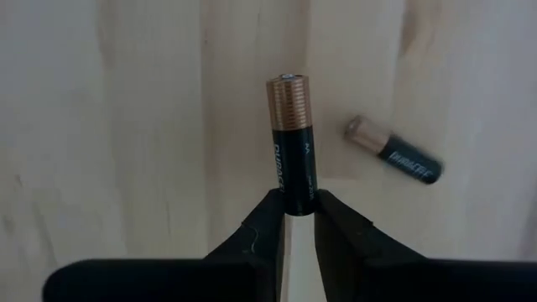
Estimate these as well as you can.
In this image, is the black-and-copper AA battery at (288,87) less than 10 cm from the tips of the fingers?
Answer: Yes
